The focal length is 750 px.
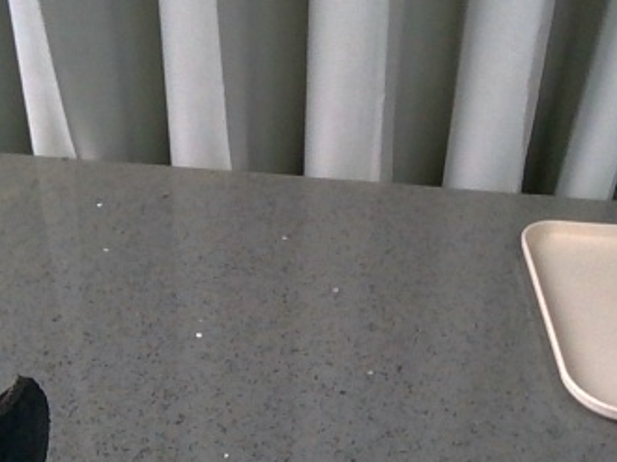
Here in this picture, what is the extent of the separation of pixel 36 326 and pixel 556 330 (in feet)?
1.151

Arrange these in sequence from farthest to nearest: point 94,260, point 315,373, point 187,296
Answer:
1. point 94,260
2. point 187,296
3. point 315,373

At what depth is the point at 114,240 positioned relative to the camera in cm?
59.2

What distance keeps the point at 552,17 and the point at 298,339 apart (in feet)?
1.150

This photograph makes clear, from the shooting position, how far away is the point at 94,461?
15.41 inches

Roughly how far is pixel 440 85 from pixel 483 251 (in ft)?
0.552

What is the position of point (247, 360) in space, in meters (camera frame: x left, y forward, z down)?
(0.039, 0.471, 0.082)

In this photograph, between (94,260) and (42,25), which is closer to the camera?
(94,260)

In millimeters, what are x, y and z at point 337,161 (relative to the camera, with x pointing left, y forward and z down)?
(-26, 694, -63)

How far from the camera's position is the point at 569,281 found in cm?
56.5

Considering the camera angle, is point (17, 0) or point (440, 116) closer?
point (17, 0)

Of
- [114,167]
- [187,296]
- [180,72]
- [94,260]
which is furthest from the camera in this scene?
[114,167]

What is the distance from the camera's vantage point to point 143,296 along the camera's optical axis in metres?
0.526

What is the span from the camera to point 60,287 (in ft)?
1.750

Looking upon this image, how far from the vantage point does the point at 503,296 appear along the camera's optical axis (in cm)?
54.5

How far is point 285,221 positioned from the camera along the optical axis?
63.1cm

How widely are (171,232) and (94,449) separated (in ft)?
0.789

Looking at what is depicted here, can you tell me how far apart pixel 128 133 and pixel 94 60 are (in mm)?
85

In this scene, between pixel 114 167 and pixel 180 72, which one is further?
pixel 114 167

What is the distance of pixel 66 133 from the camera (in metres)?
0.695

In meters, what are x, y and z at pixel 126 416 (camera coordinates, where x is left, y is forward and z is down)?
(0.105, 0.422, 0.107)

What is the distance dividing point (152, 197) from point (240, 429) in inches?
11.75

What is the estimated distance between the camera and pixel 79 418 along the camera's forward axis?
1.374 ft
